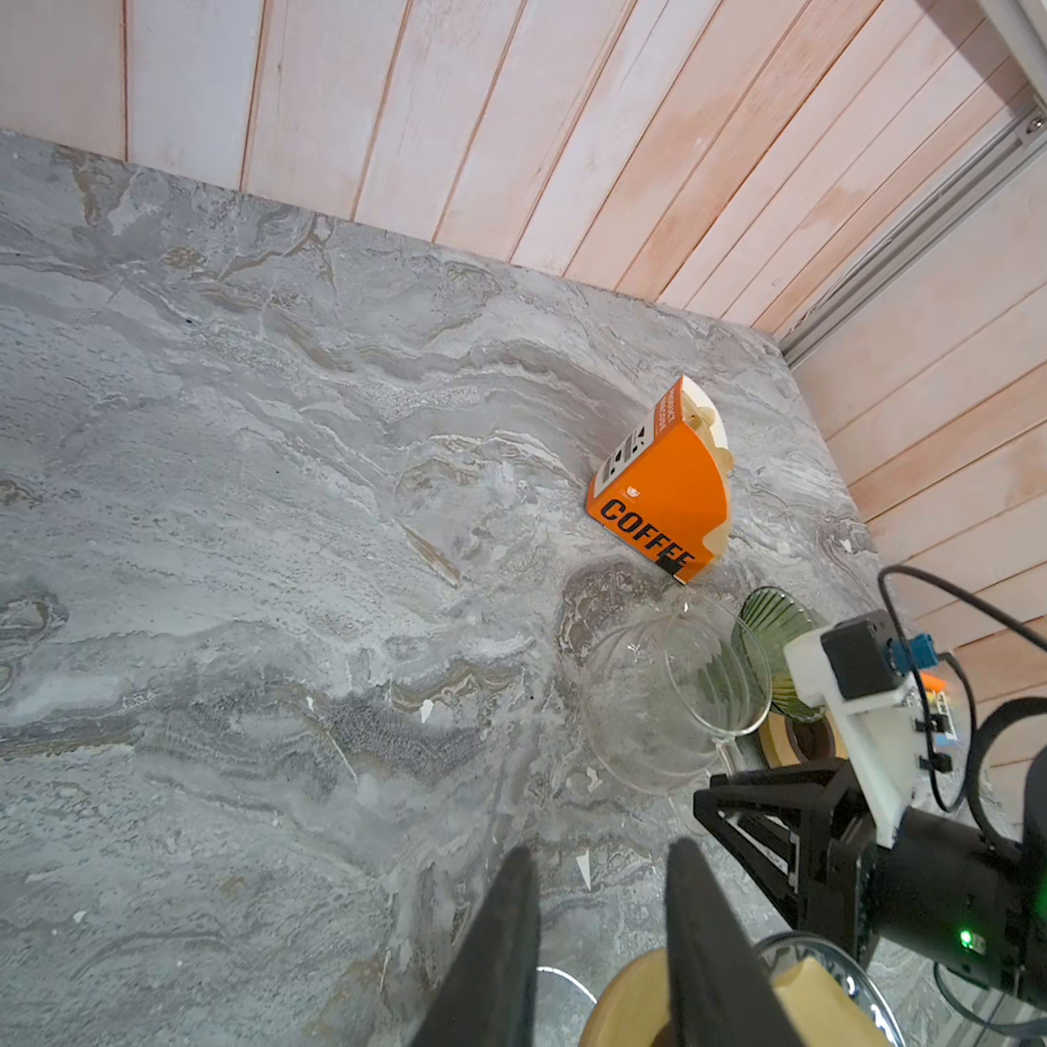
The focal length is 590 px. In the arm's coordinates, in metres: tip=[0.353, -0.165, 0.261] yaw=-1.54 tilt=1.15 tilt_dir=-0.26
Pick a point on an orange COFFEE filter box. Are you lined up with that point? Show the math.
Orange COFFEE filter box: at (664, 488)
Going straight down, the gripper lands at: (304, 942)
Gap right in the image ≈ 0.174 m
Gap up in the image ≈ 0.271 m
Image right, in the arm's axes = (cos(yaw), sin(yaw)) = (cos(-1.54), sin(-1.54)) = (0.031, -1.000)
Image up, in the arm's axes = (-sin(yaw), cos(yaw)) = (1.000, 0.031)
Move = gap right * image right + gap up * image up = 0.174 * (0.031, -1.000) + 0.271 * (1.000, 0.031) = (0.276, -0.166) m
New position = tip + move = (0.353, -0.165) + (0.276, -0.166) = (0.629, -0.331) m
Distance to move = sqrt(0.276^2 + (-0.166)^2) = 0.322 m
Lined up (within 0.02 m)? 0.322 >= 0.02, so no
